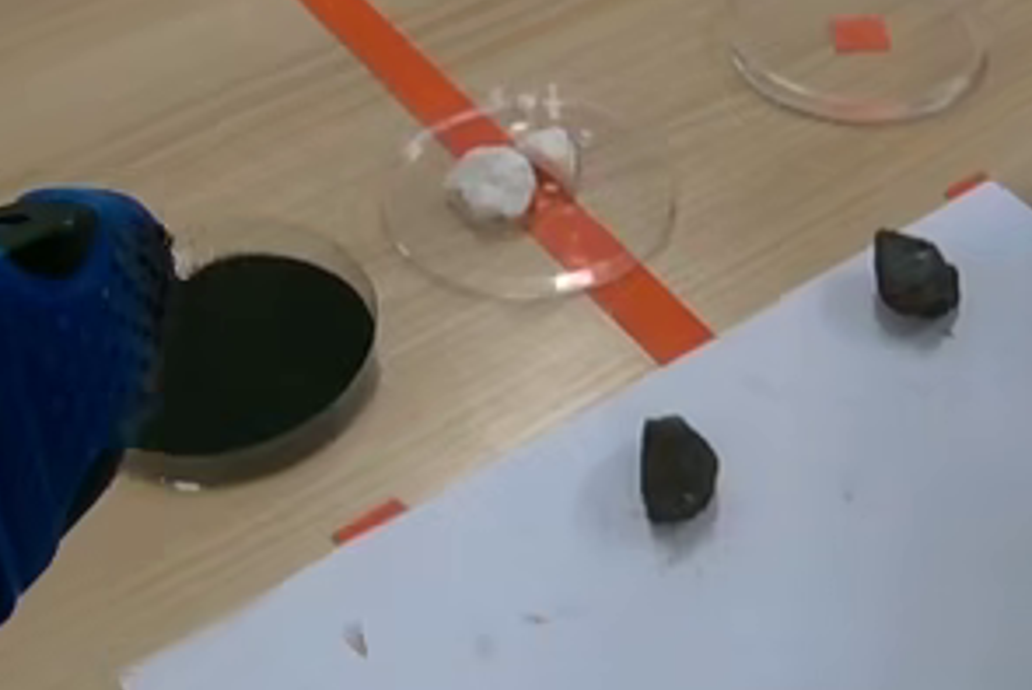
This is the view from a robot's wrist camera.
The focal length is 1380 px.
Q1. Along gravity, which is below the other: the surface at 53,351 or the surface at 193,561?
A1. the surface at 193,561

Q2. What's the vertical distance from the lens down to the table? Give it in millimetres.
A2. 296 mm

